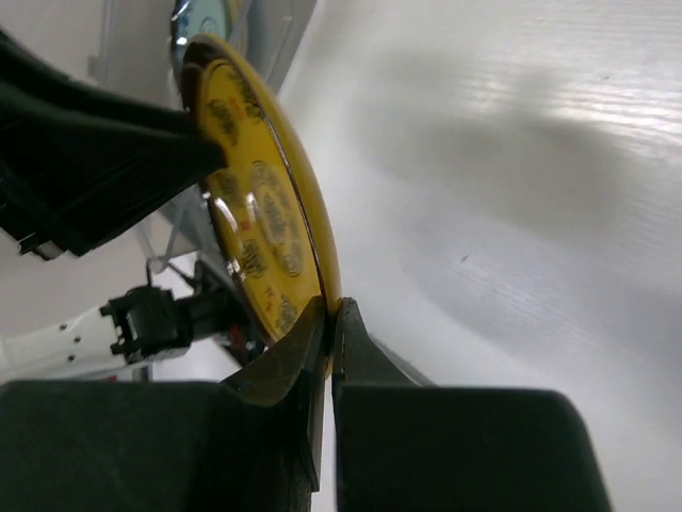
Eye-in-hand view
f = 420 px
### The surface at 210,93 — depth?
19.8 cm

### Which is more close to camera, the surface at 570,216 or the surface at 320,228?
the surface at 320,228

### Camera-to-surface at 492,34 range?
26.2 cm

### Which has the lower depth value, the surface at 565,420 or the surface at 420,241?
the surface at 565,420

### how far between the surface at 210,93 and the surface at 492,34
18.0 cm

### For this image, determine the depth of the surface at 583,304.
24.5 cm

